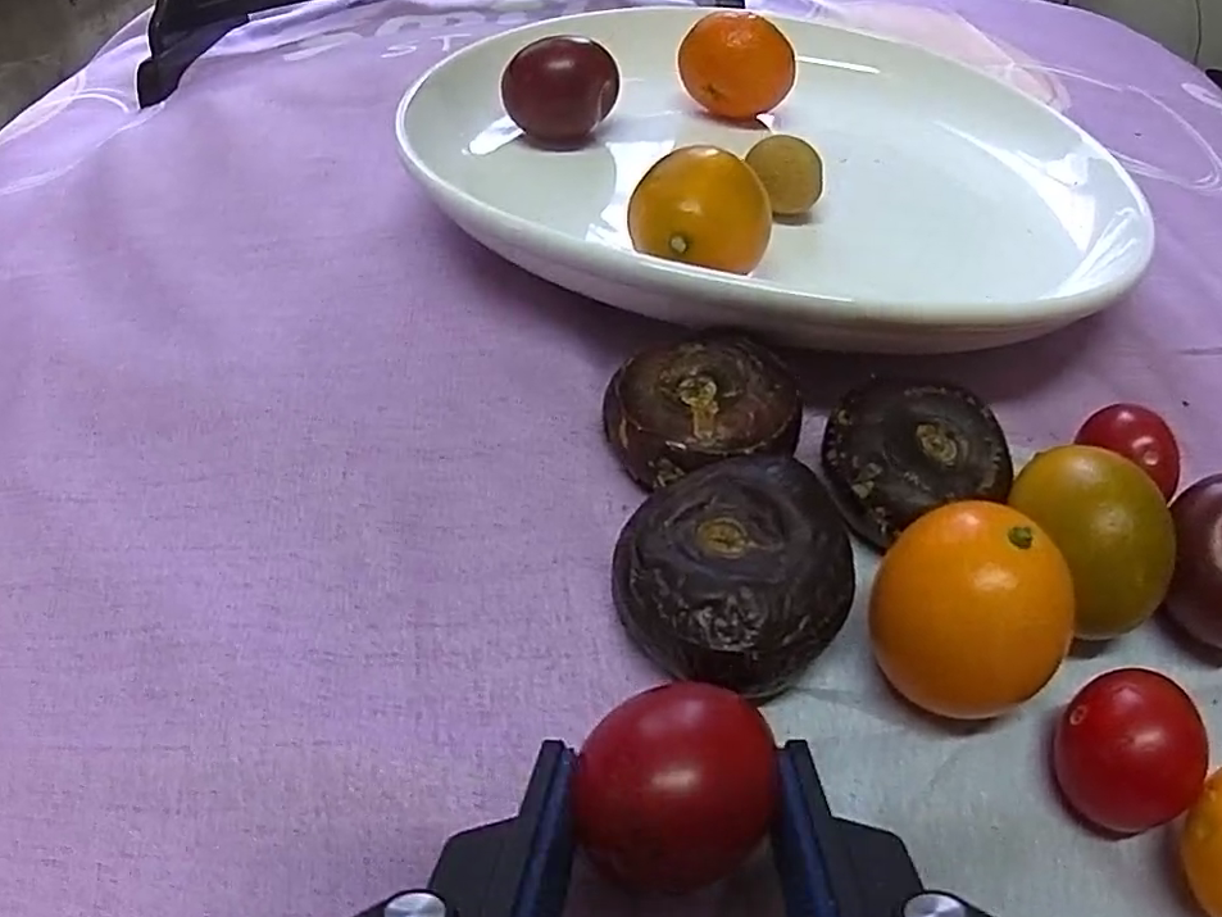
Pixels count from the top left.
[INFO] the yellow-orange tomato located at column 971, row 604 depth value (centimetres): 11.8
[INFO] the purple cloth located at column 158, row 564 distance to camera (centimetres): 14.7
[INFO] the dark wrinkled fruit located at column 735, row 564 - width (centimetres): 4.4
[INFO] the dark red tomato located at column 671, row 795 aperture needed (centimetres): 2.9
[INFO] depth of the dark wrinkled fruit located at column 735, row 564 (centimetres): 13.3
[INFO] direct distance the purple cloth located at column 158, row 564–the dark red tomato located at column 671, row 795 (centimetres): 12.4
